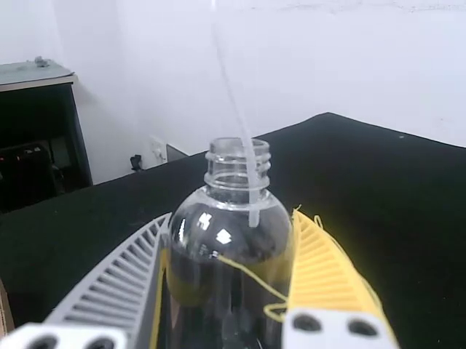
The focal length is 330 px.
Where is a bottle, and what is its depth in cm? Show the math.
Position in the image: (217, 302)
Opposite edges: (170, 243), (293, 243)
Size in the image = 293 - 170 = 123 px
Physical size ≈ 4.3 cm
Distance from the camera = focal length × physical size / size in the image = 330 × 4.3 / 123 = 11.5 cm
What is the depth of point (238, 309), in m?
0.111
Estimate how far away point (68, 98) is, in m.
1.411
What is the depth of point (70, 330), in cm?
7.4
